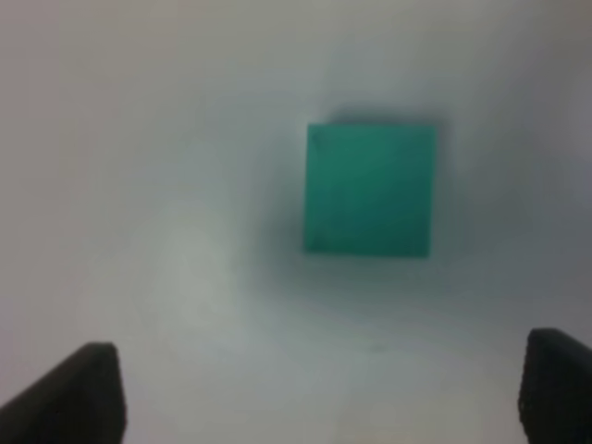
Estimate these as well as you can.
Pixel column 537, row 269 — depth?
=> Roughly 21.0 cm.
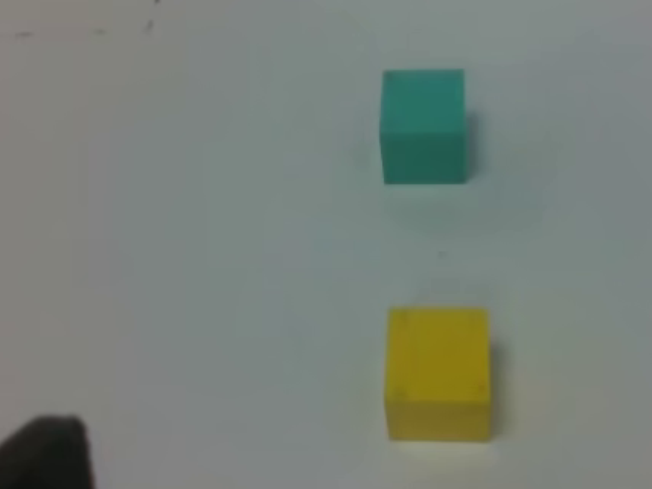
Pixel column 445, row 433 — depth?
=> Roughly 35.4 cm.
